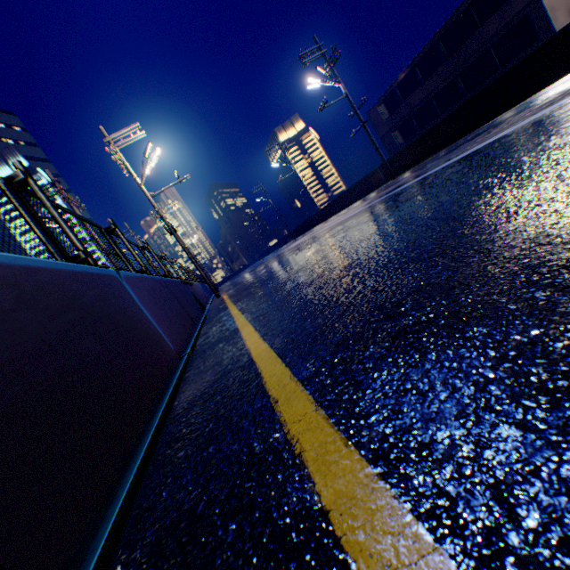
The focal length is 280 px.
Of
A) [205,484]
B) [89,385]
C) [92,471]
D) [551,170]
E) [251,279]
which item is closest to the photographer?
[205,484]

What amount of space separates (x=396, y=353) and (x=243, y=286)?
9949 mm

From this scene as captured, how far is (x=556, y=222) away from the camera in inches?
46.4

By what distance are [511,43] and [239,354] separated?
90.6 feet

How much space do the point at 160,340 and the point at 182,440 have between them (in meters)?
2.00

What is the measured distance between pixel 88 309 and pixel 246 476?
185 cm

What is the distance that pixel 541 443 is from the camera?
20.0 inches

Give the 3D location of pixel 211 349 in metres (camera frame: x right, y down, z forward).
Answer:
(-0.81, 0.71, 3.15)

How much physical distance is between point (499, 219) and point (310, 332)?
1.23m

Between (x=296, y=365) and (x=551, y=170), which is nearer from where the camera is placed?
(x=296, y=365)

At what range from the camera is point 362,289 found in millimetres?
1912

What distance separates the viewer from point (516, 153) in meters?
2.92

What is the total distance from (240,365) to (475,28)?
28.1 m

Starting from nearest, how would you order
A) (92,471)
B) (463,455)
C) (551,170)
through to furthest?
(463,455) → (92,471) → (551,170)

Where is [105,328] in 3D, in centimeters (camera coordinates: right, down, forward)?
(-136, 33, 216)

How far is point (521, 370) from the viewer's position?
66 cm

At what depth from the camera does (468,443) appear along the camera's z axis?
1.91ft

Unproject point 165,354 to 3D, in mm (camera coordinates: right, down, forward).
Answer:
(-1286, 741, 3061)

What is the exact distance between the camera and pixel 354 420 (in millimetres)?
833

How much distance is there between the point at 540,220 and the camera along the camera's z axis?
1277 mm

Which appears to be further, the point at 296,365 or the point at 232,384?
the point at 232,384

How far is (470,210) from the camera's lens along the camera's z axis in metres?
2.05

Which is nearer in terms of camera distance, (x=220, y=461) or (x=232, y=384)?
(x=220, y=461)
